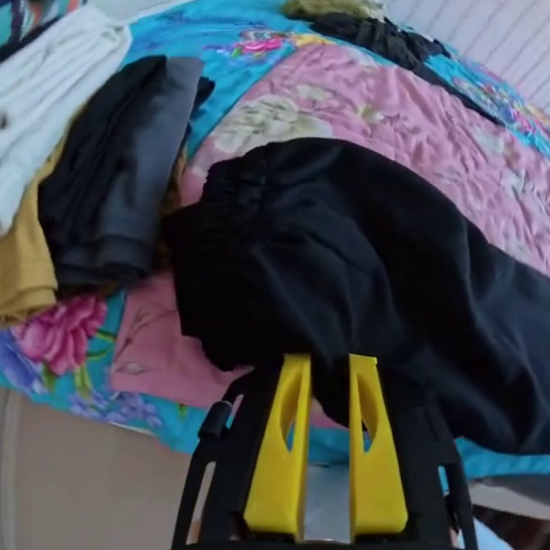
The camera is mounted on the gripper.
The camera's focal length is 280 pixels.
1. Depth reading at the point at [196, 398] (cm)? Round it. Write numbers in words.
Twenty-four centimetres.
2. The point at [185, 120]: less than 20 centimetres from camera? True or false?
False.
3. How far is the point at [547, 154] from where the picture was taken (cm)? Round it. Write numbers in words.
Seventy-six centimetres.
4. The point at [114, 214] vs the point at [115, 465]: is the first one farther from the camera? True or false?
False.
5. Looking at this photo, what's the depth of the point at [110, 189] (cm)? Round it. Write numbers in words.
Twenty-five centimetres.
